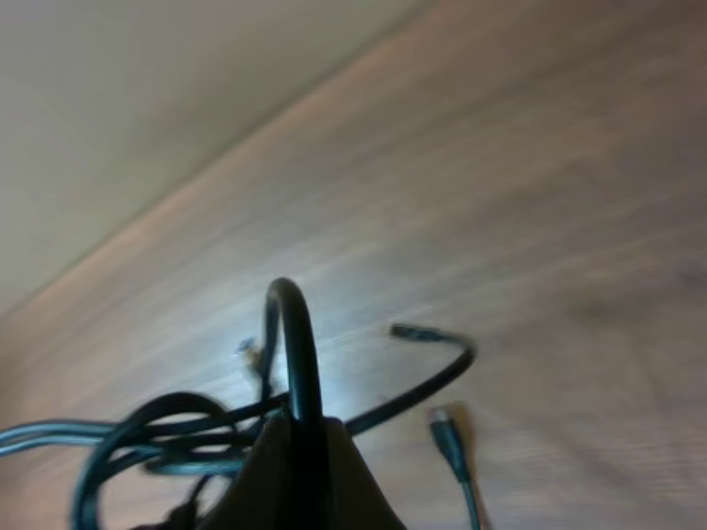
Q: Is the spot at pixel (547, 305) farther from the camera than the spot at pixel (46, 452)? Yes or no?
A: No.
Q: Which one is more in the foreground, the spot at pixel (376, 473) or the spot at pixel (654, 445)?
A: The spot at pixel (654, 445).
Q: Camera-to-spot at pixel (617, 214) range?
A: 0.311 metres.
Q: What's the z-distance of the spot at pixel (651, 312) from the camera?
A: 0.296 metres.
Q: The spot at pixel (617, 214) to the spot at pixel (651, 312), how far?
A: 0.063 metres.
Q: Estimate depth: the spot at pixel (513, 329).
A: 0.335 metres.
